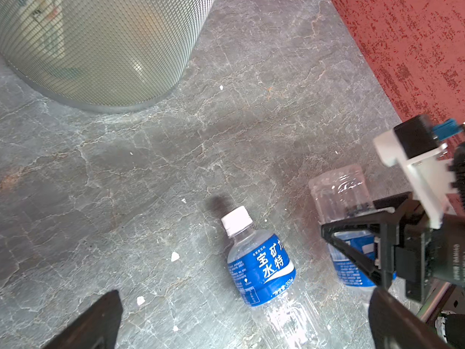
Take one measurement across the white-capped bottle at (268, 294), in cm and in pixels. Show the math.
Physical span ≈ 5.0 cm
Edges: (249, 305), (295, 281)
Apparent span = √((295 − 249)² + (305 − 281)²) = 52 px
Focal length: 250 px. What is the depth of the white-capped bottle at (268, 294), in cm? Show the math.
Depth = focal length × physical span / apparent span = 250 × 5.0 / 52 = 24.0 cm
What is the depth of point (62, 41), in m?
0.21
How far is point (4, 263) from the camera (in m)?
0.21
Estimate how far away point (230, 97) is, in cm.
39.6
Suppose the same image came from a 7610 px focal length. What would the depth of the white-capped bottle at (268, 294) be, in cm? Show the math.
Depth = focal length × physical span / apparent span = 7610 × 5.0 / 52 = 731.7 cm
